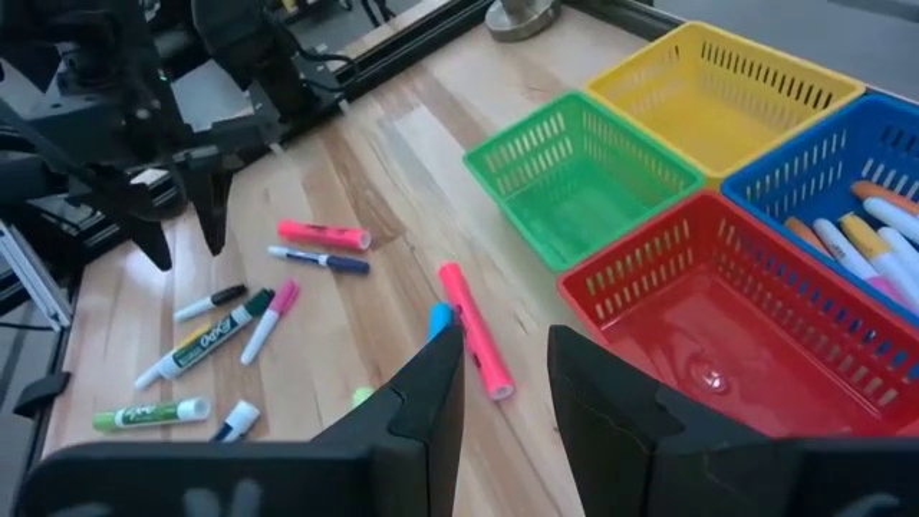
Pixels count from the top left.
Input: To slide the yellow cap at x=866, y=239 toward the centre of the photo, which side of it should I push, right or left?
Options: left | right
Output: right
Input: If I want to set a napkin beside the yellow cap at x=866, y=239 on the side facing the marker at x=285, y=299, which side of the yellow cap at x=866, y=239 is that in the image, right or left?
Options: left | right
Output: left
